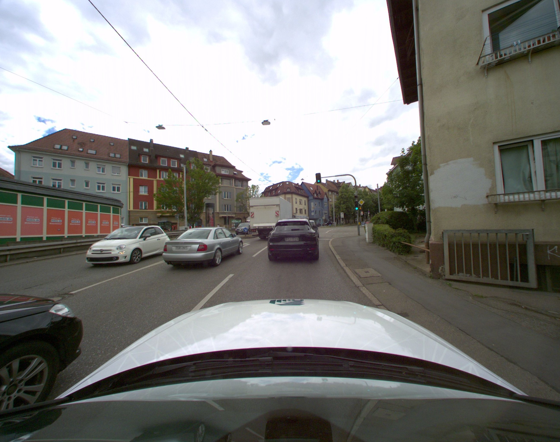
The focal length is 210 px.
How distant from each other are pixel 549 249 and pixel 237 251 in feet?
30.5

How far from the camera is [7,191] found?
33.8 feet

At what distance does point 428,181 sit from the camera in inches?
204

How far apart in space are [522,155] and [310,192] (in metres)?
73.8

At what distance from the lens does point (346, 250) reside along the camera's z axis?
9.66 m

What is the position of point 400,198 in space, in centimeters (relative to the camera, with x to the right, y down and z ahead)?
(874, -158, 1569)

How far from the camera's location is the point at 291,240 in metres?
7.51

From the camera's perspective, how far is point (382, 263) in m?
6.55

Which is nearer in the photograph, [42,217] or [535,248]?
[535,248]

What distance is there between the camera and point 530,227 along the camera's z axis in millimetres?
4193

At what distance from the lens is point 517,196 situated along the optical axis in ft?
14.1

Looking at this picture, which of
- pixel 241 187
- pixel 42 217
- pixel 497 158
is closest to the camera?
pixel 497 158

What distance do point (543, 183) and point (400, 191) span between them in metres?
10.5

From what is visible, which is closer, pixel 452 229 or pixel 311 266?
pixel 452 229

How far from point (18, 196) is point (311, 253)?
593 inches

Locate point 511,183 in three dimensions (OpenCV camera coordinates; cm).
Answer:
(487, -76, 448)

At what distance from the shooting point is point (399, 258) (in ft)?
22.8

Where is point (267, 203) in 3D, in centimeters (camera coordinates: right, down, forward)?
(-130, -128, 1678)

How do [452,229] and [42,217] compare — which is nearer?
[452,229]

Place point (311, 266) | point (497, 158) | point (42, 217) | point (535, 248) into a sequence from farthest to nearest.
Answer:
point (42, 217)
point (311, 266)
point (497, 158)
point (535, 248)

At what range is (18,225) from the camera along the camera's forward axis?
10.7 m

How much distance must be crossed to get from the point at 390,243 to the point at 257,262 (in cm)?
514

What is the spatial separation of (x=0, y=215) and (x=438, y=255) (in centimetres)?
1788
